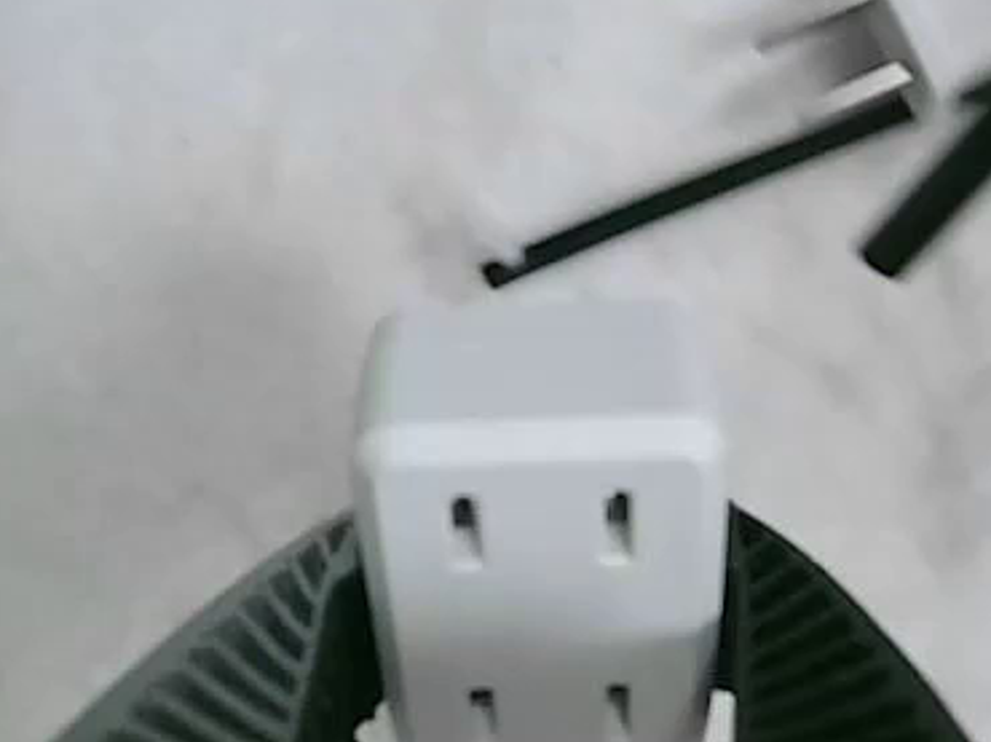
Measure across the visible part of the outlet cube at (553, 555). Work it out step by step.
Actual size ~ 3.1 cm
Endpoints: (364, 569), (725, 544)
Apparent size = sqrt((725 - 364)**2 + (569 - 544)**2) = 362 px
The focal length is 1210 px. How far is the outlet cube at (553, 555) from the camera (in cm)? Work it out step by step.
Distance = focal length * actual size / apparent size = 1210 * 3.1 / 362 = 10.4 cm
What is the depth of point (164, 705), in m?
0.094
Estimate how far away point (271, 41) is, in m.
0.179
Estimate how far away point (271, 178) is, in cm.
18.3
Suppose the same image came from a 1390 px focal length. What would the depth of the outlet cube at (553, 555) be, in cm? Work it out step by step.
Distance = focal length * actual size / apparent size = 1390 * 3.1 / 362 = 11.9 cm
